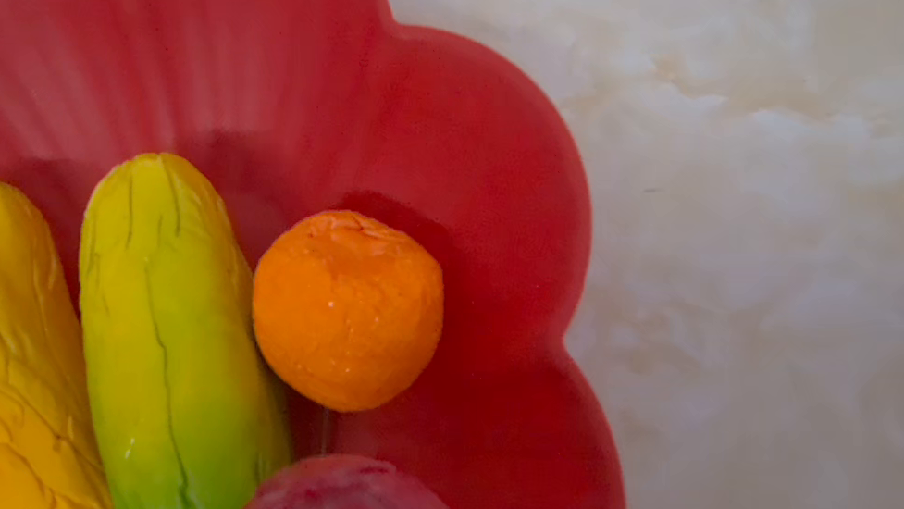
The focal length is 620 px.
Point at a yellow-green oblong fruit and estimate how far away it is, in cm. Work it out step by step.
Pixel: (185, 391)
Opposite edges: (94, 421), (270, 374)
Apparent span = √((270 − 94)² + (421 − 374)²) = 182 px
Actual span ≈ 4.3 cm
Depth = focal length × actual span / apparent span = 620 × 4.3 / 182 = 14.6 cm
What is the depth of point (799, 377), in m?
0.176
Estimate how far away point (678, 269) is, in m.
0.187
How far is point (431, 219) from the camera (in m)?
0.172
